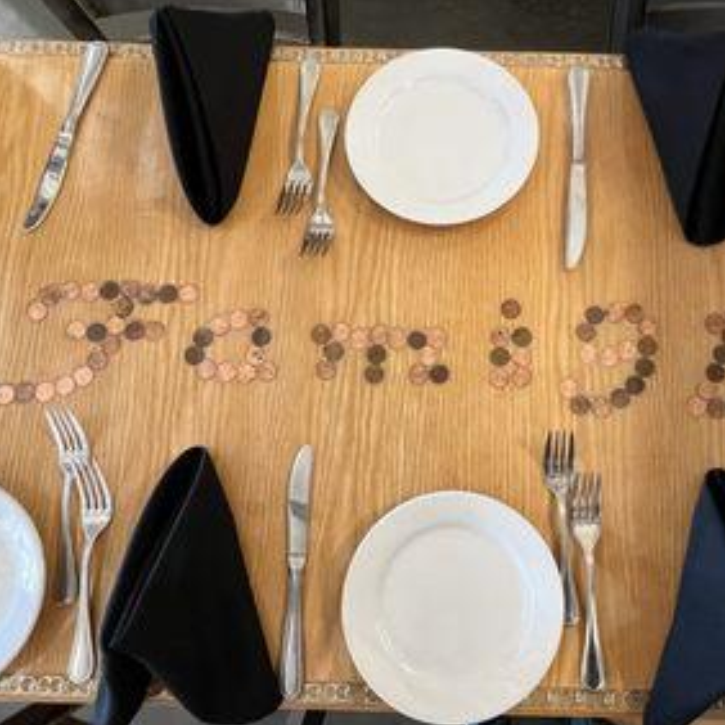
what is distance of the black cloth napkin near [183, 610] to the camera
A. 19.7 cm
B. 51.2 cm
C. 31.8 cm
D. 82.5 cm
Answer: D
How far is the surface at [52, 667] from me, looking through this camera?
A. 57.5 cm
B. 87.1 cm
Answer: B
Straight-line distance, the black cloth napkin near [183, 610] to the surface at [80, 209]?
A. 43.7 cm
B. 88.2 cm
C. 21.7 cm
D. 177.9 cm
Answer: A
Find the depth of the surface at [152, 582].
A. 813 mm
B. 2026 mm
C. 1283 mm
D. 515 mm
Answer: A
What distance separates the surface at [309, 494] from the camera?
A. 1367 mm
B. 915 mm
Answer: B
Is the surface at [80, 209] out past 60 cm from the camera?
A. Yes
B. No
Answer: A
